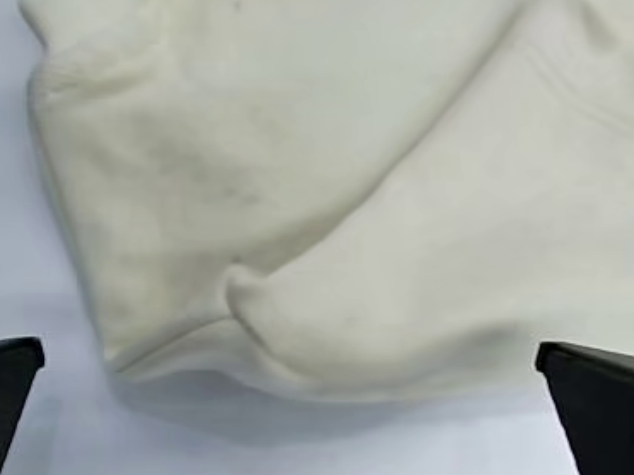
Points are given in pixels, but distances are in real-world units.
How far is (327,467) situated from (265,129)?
84mm

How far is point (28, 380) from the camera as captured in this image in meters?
0.09

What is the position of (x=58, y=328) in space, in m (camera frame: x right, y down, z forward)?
(-0.060, 0.021, 0.116)

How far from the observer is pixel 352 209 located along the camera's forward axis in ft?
0.41

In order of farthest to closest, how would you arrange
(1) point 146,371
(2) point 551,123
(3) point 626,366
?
(2) point 551,123 → (1) point 146,371 → (3) point 626,366

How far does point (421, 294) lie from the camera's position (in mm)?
117

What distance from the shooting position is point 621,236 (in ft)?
0.45

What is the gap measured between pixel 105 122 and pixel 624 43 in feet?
0.45

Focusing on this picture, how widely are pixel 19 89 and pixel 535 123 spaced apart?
129 mm

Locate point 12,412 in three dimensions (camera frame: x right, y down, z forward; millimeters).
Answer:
(-52, 30, 83)

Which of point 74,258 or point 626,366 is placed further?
point 74,258

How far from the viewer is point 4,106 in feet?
0.43

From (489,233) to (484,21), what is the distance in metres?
0.06

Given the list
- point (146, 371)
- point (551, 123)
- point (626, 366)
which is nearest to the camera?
point (626, 366)

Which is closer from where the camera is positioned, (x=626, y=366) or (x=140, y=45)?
(x=626, y=366)

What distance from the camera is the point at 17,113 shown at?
0.427 feet

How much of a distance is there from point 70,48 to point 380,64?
0.250ft

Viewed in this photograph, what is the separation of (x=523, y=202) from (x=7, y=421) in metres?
0.12

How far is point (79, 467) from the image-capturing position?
0.11 meters

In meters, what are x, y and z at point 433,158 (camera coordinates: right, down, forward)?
(0.027, -0.018, 0.129)

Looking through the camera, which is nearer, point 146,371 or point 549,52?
point 146,371

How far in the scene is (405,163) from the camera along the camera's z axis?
0.13 m

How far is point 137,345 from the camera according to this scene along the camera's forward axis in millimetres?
111
